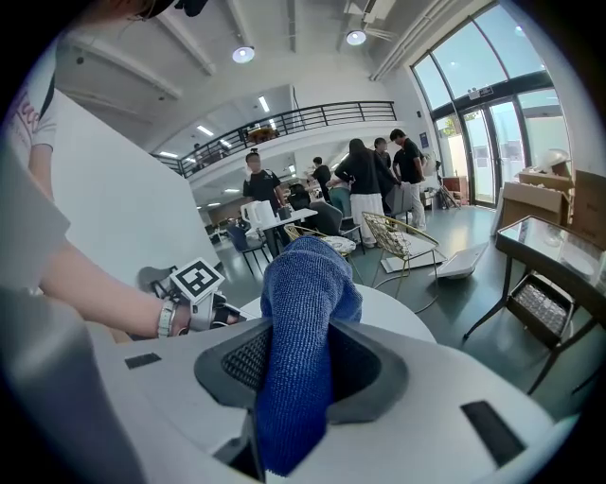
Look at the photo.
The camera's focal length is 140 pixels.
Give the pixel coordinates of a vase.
This image doesn't seem to have a vase in it.

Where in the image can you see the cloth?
(303, 321)

